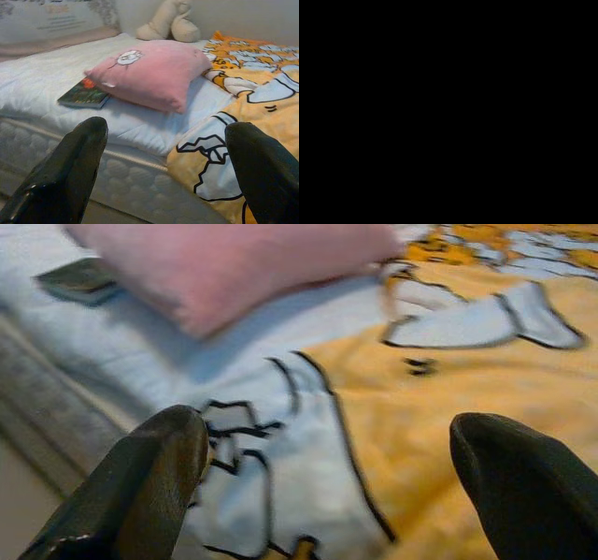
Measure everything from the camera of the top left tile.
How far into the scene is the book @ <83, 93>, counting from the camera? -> Maybe 56.4 cm.
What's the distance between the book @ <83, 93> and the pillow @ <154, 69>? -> Looks like 23.9 cm.
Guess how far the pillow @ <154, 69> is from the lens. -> 45.2 cm from the camera.
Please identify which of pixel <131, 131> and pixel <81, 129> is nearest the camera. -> Pixel <81, 129> is nearer the lens.
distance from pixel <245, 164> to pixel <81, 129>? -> 7.3 cm or so.
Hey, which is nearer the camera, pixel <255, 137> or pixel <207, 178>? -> pixel <255, 137>
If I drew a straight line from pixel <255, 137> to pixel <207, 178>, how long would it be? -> About 34.7 cm.
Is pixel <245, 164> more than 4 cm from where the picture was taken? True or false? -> True
